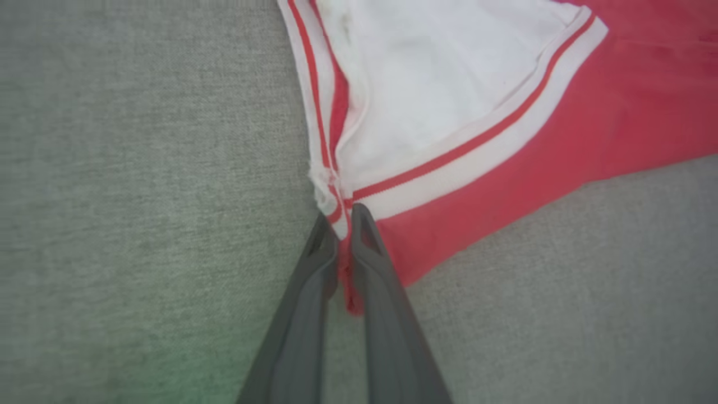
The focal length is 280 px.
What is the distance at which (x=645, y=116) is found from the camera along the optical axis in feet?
0.469

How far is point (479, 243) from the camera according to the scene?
0.116 meters

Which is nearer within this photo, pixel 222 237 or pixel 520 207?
pixel 222 237

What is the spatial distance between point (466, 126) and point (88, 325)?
6.22 inches

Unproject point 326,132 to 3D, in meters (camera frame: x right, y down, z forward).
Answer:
(-0.013, -0.024, 0.109)

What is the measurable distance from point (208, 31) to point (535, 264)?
0.172 metres

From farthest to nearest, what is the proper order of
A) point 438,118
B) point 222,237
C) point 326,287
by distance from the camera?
point 438,118, point 222,237, point 326,287

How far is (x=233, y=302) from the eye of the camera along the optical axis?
94 millimetres

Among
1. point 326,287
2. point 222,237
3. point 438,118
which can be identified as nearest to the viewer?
point 326,287

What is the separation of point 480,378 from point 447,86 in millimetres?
124

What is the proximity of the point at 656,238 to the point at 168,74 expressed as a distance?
24.2cm

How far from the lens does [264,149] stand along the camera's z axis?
10.6 centimetres

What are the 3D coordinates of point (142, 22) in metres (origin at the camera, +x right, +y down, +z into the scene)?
(-0.089, -0.070, 0.108)

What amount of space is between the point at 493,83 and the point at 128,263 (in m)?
0.164

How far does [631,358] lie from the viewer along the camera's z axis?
12.5cm

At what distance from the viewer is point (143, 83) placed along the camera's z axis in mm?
103

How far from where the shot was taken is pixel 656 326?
13.0 centimetres

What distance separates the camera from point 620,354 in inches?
4.85

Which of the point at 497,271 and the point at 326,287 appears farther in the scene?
the point at 497,271

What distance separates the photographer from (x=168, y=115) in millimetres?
102

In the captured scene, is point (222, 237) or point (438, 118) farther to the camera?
point (438, 118)

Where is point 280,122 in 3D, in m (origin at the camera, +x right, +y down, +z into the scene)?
(-0.031, -0.028, 0.109)

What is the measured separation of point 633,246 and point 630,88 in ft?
0.283
